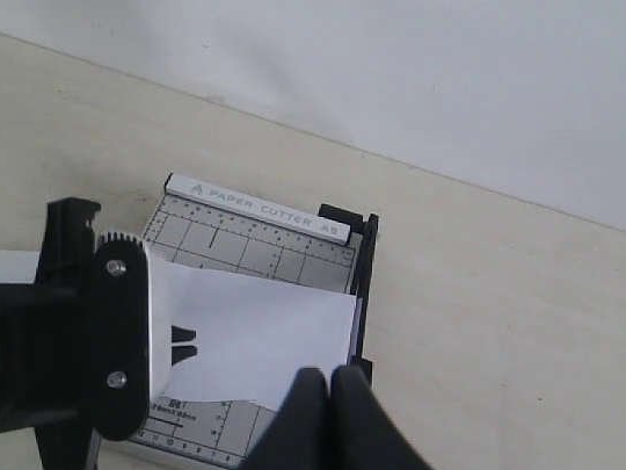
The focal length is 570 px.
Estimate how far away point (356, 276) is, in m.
0.481
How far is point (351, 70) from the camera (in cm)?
54.3
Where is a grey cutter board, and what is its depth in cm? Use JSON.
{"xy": [204, 440], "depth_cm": 39.3}
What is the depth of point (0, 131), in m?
0.547
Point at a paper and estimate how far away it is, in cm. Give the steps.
Pixel: (263, 330)
Edge pixels: (244, 399), (262, 279)
Span in pixels = √((262 − 244)² + (399 − 279)²) = 121 px
Physical span ≈ 9.8 cm
Depth = focal length × physical span / span in pixels = 570 × 9.8 / 121 = 46.2 cm
